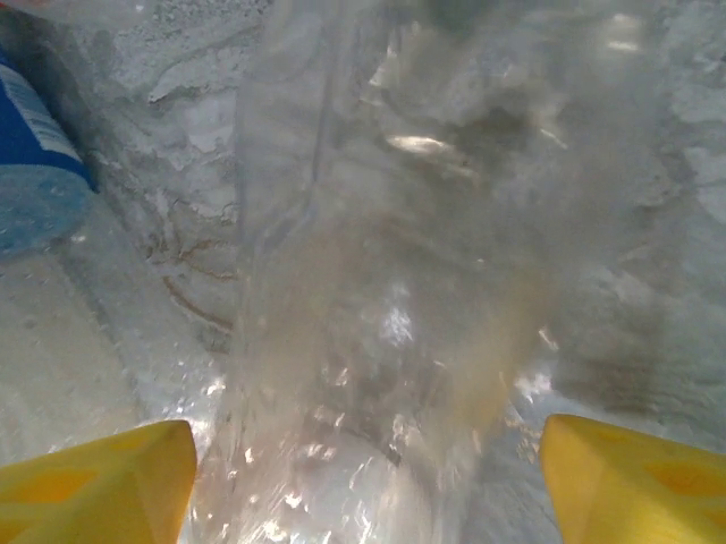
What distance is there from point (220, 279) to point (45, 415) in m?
0.151

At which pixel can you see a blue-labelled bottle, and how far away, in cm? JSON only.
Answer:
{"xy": [35, 160], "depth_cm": 12.9}

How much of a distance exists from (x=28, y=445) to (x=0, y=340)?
0.222 ft

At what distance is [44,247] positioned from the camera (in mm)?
185

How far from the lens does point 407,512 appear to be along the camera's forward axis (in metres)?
0.137

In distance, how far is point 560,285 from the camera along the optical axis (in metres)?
0.098

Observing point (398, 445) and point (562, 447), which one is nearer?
point (562, 447)

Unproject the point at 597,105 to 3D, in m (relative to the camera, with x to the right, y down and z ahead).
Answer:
(0.046, -0.033, 0.086)

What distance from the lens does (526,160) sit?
9.5 cm

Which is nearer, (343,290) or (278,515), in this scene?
(343,290)

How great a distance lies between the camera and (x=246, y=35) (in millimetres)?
116

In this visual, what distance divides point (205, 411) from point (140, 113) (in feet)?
0.356

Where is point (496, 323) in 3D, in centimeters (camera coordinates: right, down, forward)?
(3.2, 1.2, 10.8)

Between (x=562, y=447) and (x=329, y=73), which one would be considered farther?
(x=329, y=73)

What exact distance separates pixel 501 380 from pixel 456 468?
32 millimetres

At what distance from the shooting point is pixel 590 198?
0.299 ft

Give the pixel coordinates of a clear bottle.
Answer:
(386, 316)

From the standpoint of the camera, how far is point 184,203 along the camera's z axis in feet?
0.470

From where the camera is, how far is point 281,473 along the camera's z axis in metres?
0.159
